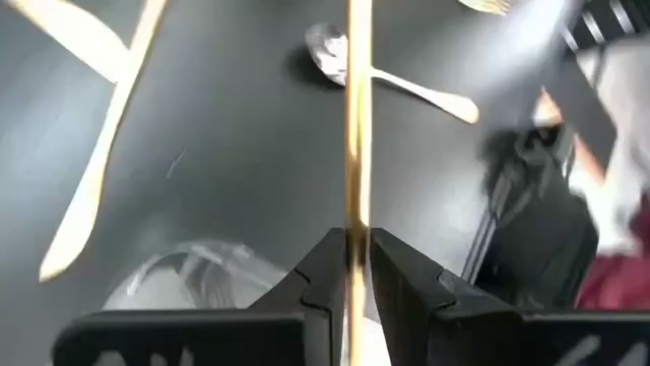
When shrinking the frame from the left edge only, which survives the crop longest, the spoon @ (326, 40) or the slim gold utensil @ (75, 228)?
the spoon
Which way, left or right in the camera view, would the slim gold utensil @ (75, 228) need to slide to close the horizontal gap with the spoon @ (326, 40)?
right
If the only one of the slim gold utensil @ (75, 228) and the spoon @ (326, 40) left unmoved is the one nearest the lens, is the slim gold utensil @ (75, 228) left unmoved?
yes
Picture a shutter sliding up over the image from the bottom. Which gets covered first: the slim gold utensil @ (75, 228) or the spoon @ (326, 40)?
the slim gold utensil
